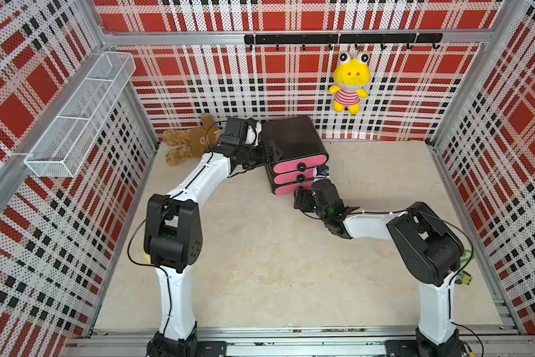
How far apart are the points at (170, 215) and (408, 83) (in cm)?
93.2
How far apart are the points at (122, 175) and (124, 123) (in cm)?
18.9
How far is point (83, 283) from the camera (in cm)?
84.0
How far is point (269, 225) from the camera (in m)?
1.00
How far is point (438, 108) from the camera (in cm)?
115.5
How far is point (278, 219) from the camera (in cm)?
101.7
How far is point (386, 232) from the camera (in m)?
0.61
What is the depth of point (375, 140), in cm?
127.9
